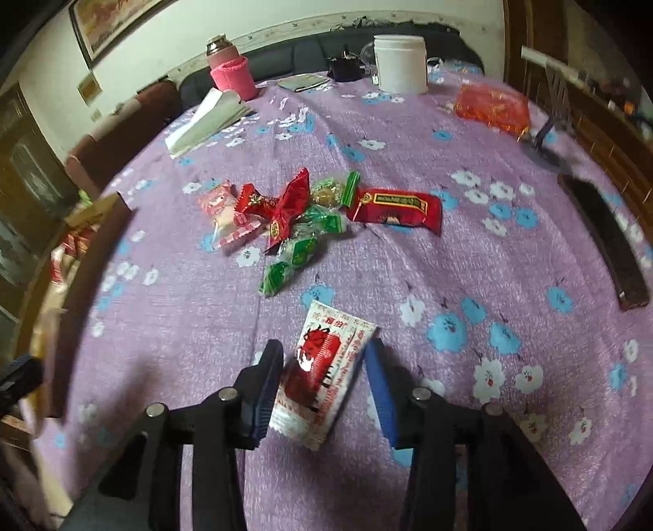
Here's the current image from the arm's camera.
How far does the camera sit from the purple floral tablecloth near <408, 253>, in mm? Leave out the unit.
147

Can you tell how much farther the camera is from the spot at pixel <116, 272> than from the spot at pixel <464, 389>, in mm? Leave out the unit.
109

What depth does the camera see the red-and-white sachet near <325, 368> at, in mm? Leave out the unit.
121

depth of the spot at pixel <161, 248>
(in mm) Leave out the unit.
208

